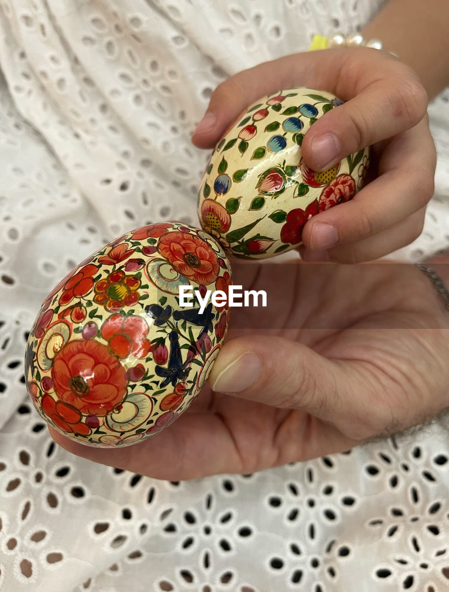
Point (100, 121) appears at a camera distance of 0.238 m.
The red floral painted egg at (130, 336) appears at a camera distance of 0.154 m.
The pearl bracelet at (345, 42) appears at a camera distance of 0.224 m.
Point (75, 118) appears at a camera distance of 0.236 m.
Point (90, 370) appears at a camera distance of 0.152 m.
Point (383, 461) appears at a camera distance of 0.201 m.
